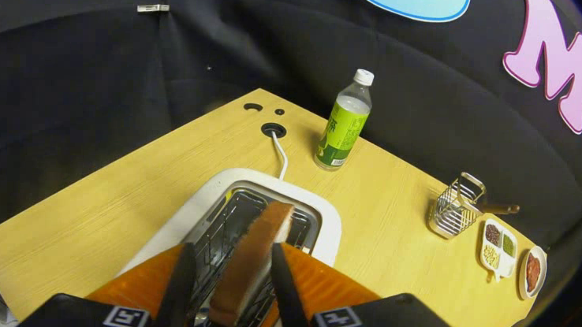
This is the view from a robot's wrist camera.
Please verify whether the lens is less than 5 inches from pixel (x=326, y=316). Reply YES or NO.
YES

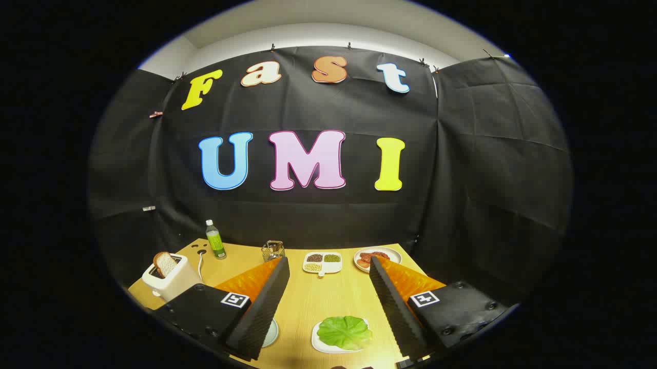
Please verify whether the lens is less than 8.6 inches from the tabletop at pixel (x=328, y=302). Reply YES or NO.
NO

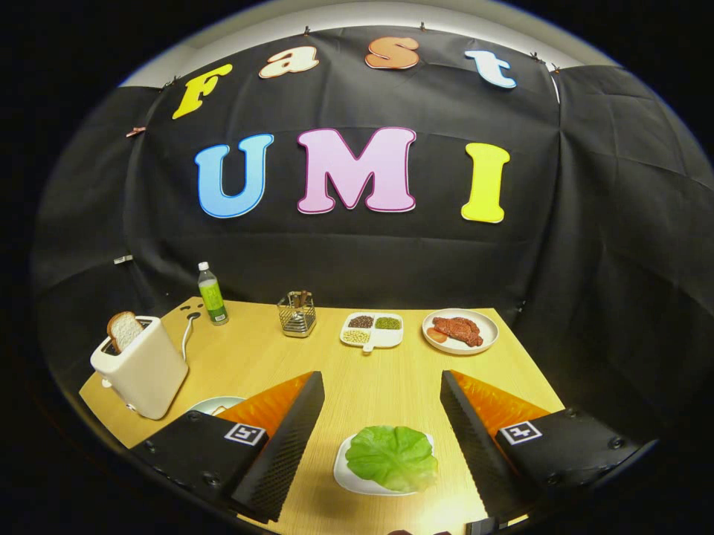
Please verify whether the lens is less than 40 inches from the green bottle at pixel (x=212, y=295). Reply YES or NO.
YES

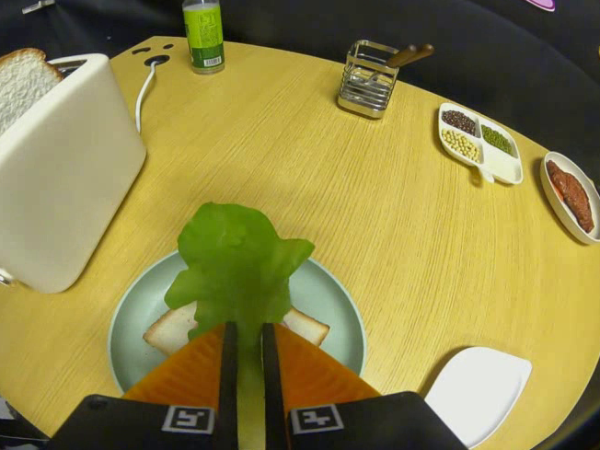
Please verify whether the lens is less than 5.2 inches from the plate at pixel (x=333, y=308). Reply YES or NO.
NO

